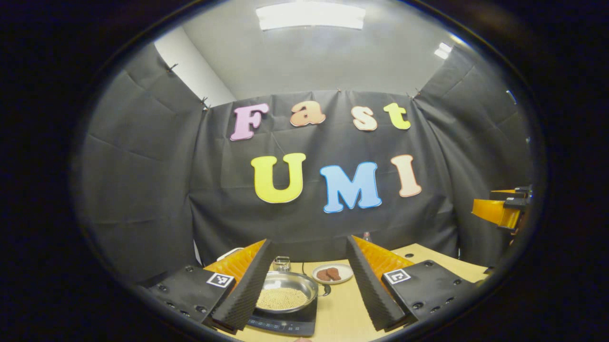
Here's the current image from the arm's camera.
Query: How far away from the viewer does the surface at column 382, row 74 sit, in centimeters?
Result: about 181.3 cm
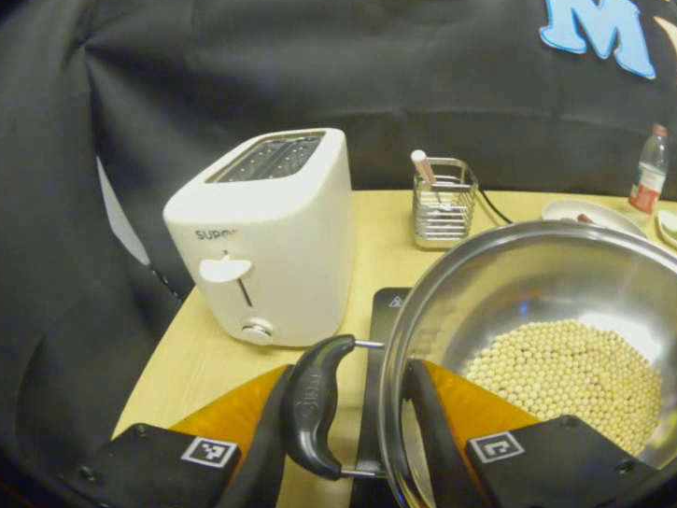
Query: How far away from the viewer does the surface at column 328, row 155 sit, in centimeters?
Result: about 25.2 cm
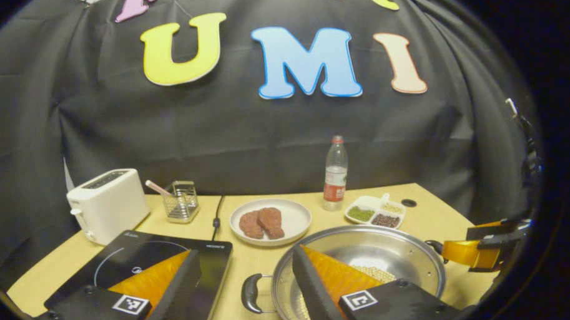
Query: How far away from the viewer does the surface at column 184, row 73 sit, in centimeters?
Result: about 55.9 cm
